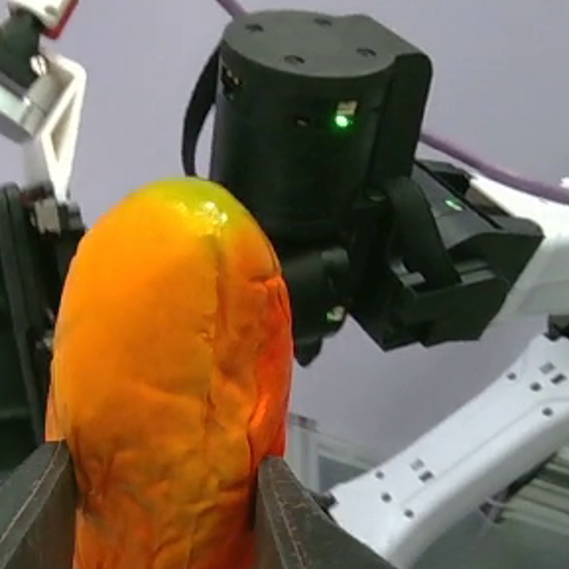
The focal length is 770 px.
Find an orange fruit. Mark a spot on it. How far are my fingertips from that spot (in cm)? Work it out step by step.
Where the fingertips would meet: pixel (159, 477), depth ≈ 14.9 cm
Orange fruit: pixel (172, 359), depth ≈ 12.9 cm
Forward = object depth - fingertip depth = 12.9 - 14.9 = -2.0 cm
Right of the fingertips ≈ 0.3 cm
Down from the fingertips ≈ -2.2 cm
Total distance = √(forward² + right² + down²) = √((-2.0)² + 0.3² + (-2.2)²) = 3.0 cm
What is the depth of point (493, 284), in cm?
30.7
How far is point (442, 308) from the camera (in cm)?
30.5
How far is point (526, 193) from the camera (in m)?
0.36
